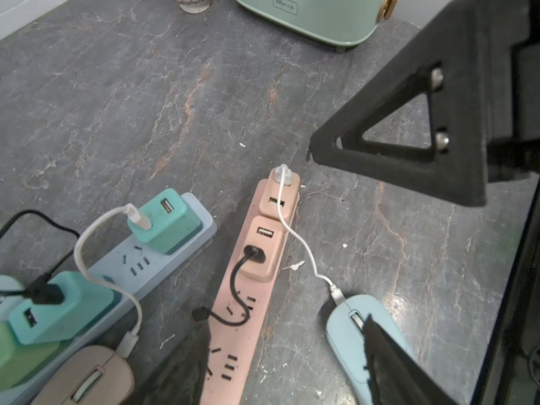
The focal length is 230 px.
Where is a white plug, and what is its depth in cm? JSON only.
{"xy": [135, 215], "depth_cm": 15.2}
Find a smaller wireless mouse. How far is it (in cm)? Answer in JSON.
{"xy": [95, 377], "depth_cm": 17.4}
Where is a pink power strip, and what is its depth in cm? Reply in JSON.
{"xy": [234, 342], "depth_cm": 18.4}
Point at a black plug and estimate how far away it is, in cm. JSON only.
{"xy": [45, 294], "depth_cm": 13.8}
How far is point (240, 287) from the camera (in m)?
0.20
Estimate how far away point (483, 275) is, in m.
0.24
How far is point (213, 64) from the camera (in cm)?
32.6
